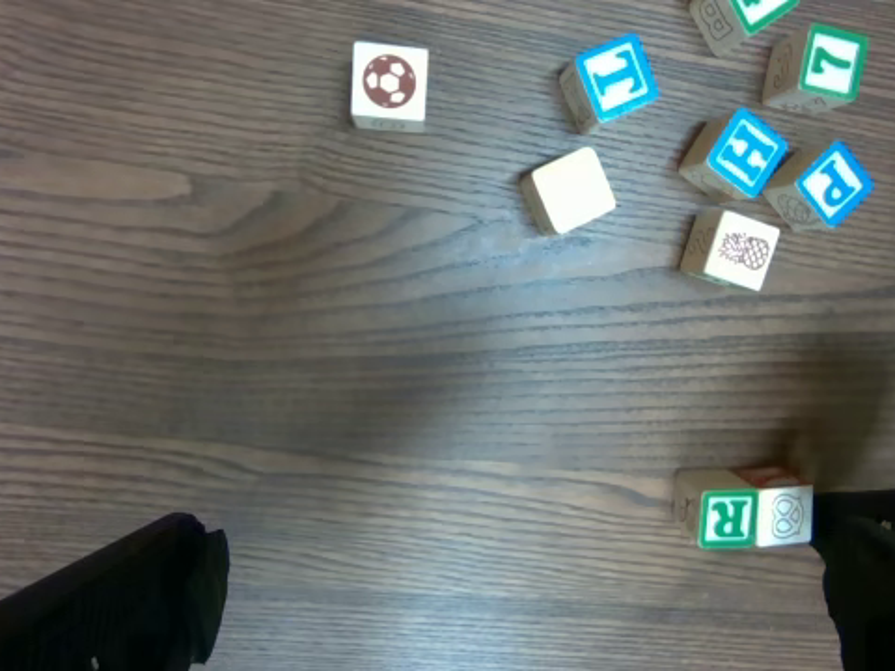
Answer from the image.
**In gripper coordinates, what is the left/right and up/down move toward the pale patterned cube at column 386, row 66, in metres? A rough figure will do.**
0.05 to the left, 0.06 up

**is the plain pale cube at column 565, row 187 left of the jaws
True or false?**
false

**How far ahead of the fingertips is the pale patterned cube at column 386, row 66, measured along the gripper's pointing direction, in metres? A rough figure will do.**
0.20

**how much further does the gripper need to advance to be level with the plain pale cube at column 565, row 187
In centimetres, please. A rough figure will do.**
19

